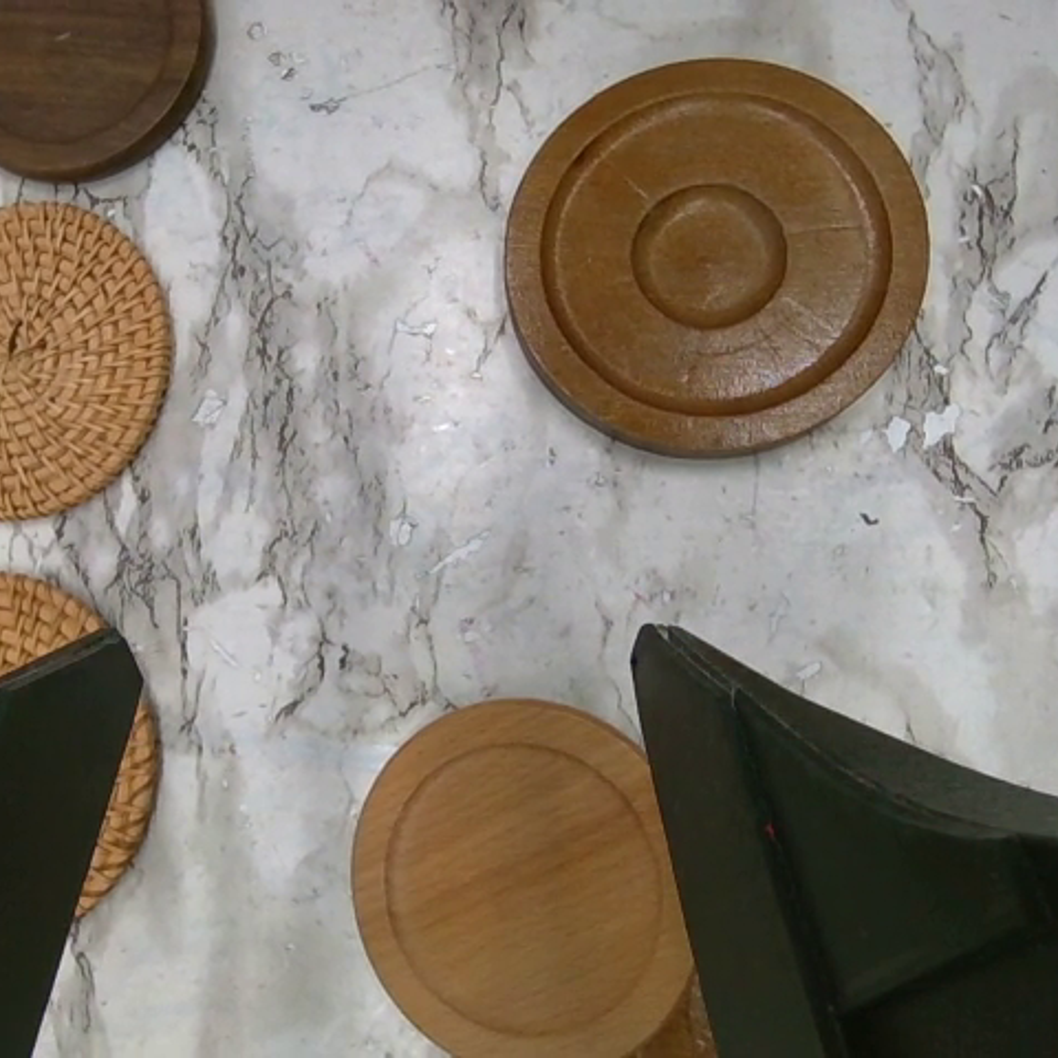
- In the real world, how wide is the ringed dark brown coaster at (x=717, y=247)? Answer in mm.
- Around 108 mm across.
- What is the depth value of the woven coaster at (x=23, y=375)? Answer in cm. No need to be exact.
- It's roughly 26 cm from the lens.
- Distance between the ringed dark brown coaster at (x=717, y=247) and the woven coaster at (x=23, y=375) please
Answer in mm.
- Estimated: 204 mm.
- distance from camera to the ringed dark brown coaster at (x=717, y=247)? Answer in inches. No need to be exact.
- Depth: 9 in.
